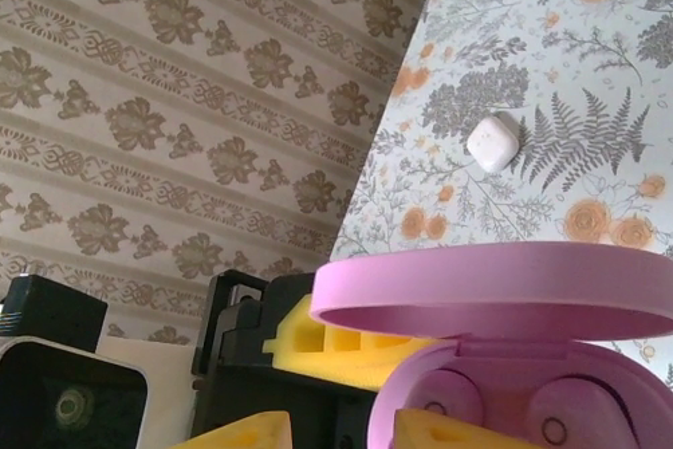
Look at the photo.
Q: To keep the pink earbud seen at 575,418 in view, which half of the photo should you cover, the left or right?
A: left
Q: The pink charging case seen at 644,429 would fall on which page of a book spread, right or left, if the image is printed mirrored?
A: left
Q: If you index the photo as a matrix with rows counted from the top, does the pink earbud seen at 575,418 sit in an earlier row than the lid seen at 530,288?
A: no
